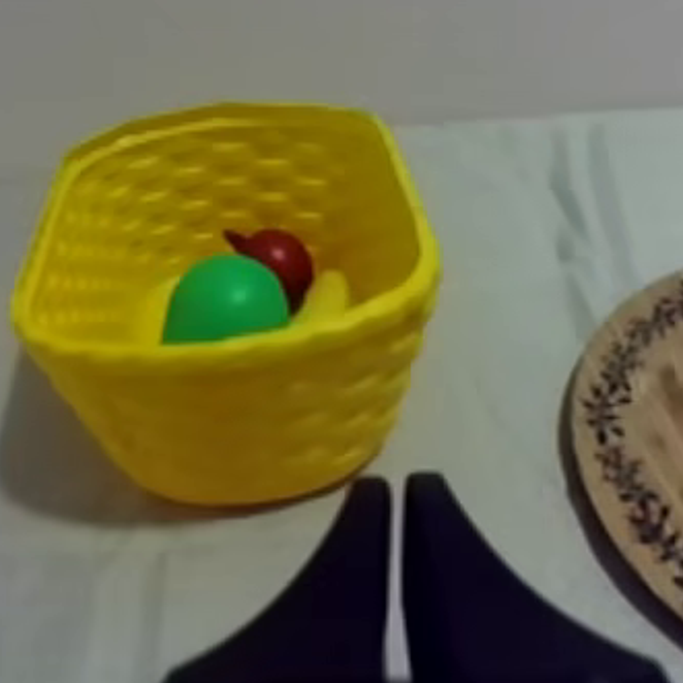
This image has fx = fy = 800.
> Estimate the yellow basket's real width, not how big it looks in the image. I need it in cm.
18.7
> Depth to the green fruit, please. I need it in cm.
42.2
